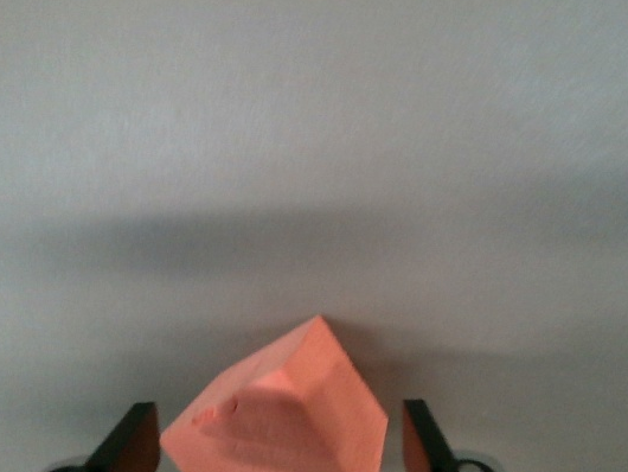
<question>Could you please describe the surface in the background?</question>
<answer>A plain grey surface.</answer>
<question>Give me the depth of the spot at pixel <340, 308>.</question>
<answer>Approximately 21.8 centimetres</answer>
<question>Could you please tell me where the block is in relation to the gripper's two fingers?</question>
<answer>The block is between the gripper's two dark fingers.</answer>
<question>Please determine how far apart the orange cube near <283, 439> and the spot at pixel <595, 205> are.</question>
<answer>Approximately 15.3 centimetres</answer>
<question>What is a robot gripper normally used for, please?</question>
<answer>Grasping and holding objects.</answer>
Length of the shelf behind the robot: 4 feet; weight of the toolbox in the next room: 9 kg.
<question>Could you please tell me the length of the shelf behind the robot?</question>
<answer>The shelf behind the robot is 4 feet long.</answer>
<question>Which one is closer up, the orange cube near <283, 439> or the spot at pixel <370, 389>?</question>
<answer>The orange cube near <283, 439></answer>
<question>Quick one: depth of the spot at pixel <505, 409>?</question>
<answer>Approximately 20.9 centimetres</answer>
